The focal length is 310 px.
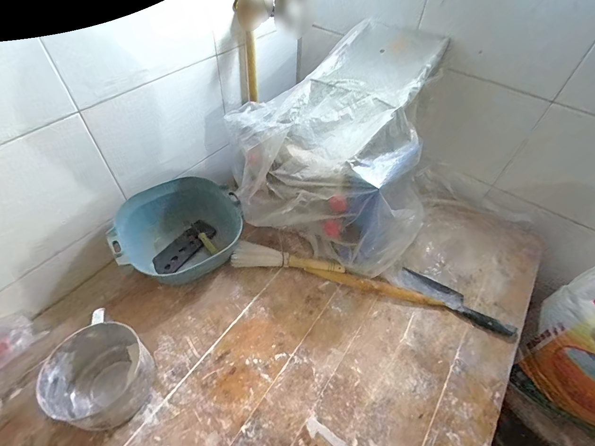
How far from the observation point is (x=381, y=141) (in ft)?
1.930

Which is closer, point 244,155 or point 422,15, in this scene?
point 244,155

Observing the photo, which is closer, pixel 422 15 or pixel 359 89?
pixel 359 89

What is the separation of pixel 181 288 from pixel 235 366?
0.215m

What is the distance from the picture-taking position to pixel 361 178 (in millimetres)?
552

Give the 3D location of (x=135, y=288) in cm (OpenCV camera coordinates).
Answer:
(-34.9, 14.3, 68.0)

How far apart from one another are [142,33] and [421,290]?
2.475ft

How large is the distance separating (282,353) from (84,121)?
56.3cm

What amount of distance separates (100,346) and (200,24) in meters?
0.673

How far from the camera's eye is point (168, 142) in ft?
2.434

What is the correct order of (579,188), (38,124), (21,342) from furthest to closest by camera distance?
(579,188) → (21,342) → (38,124)

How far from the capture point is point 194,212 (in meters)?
0.762

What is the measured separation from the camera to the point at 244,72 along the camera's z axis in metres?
0.814

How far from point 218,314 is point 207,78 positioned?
541 mm

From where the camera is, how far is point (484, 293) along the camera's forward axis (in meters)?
0.694

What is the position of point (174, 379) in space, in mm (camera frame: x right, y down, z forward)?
(-218, 278, 558)

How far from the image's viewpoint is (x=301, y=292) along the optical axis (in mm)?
680

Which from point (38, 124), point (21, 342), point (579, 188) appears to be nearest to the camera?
point (38, 124)

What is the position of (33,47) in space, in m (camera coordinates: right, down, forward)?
(-0.397, -0.264, 0.473)

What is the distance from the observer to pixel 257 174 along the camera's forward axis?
65.4 cm

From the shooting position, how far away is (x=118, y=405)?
0.483 metres

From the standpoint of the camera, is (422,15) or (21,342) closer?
(21,342)

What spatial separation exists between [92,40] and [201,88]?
240mm
